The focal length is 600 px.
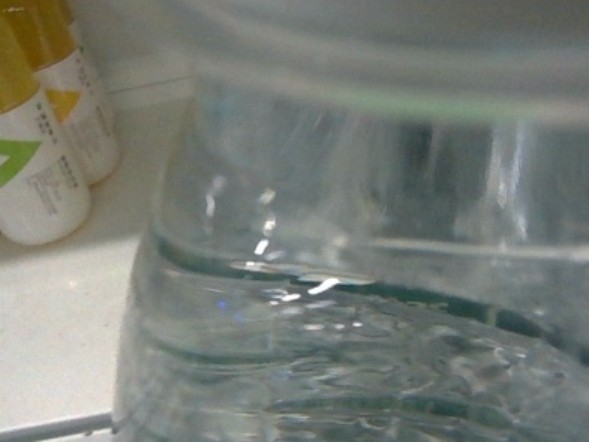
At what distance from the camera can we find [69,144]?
413mm

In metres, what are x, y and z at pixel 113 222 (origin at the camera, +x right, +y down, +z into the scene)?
(-0.129, 0.001, 0.433)

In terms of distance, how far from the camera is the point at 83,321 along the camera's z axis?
357 millimetres

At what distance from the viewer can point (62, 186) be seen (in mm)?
402

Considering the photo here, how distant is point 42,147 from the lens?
15.08 inches

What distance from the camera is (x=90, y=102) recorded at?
1.459 ft

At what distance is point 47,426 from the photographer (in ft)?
0.991

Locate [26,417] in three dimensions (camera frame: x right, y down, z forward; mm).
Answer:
(-136, 100, 306)

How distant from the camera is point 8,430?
0.303 meters

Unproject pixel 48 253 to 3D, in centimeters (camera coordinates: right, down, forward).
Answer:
(-16.8, 2.3, 41.6)

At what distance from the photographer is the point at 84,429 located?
30.1cm

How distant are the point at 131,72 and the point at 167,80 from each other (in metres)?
0.032

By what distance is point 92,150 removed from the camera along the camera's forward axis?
1.483 ft
